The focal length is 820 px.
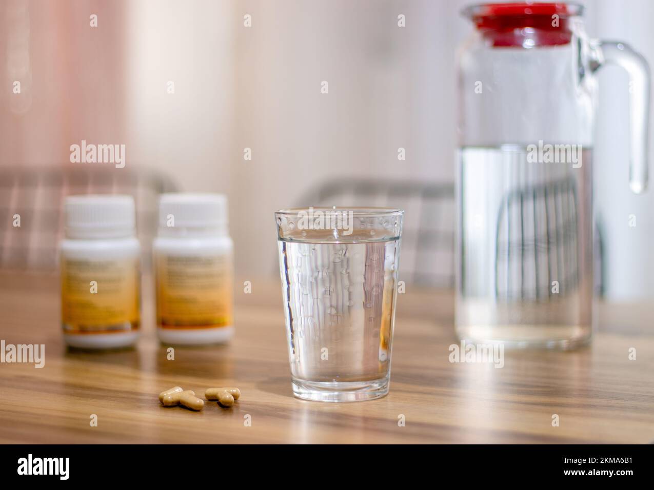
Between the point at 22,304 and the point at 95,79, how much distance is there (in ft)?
7.12

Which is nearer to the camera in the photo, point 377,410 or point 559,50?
point 377,410

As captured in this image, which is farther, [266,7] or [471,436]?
[266,7]

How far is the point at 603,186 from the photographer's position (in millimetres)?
2181

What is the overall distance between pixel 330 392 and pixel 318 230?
12cm

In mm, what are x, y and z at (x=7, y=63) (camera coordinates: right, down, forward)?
(-1223, -695, 3140)

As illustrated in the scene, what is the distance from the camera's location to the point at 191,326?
0.82 m

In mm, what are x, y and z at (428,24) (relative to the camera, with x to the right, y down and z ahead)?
(312, -682, 2532)

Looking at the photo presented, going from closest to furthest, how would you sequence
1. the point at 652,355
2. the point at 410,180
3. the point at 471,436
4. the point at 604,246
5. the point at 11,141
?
the point at 471,436
the point at 652,355
the point at 604,246
the point at 410,180
the point at 11,141

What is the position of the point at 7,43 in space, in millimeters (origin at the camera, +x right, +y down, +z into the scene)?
(-1216, -767, 3122)

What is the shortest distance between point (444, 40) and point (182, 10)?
41.3 inches

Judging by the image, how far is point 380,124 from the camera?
268cm

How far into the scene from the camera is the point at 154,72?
3067mm

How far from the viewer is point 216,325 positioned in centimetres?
83

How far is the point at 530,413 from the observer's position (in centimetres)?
57

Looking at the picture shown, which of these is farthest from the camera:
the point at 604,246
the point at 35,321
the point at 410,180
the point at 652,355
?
the point at 410,180

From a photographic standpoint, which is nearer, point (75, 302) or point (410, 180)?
point (75, 302)

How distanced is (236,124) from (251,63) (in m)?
0.23

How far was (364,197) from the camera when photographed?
2.78 m

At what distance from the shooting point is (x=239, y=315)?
3.33ft

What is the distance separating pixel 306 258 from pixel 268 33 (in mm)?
2451

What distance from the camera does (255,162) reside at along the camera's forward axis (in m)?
3.00

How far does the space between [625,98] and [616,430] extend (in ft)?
5.73
